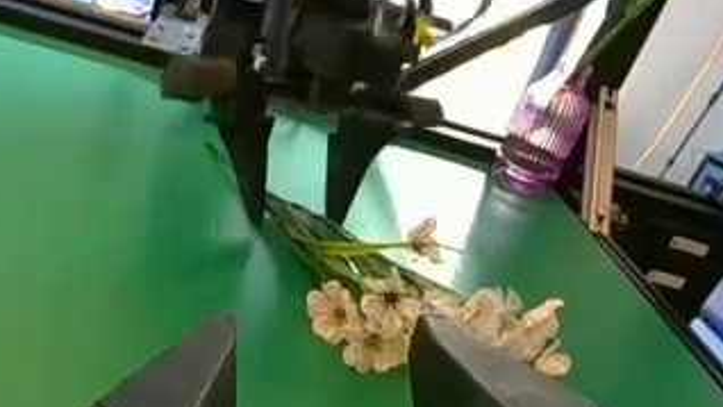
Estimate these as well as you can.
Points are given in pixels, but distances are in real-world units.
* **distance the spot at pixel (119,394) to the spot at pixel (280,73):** 14.8 inches
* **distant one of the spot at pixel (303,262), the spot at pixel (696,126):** the spot at pixel (696,126)
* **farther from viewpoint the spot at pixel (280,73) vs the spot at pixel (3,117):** the spot at pixel (3,117)
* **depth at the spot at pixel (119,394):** 2.9 inches
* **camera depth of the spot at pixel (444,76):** 32.6 inches
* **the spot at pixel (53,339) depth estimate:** 12.8 inches
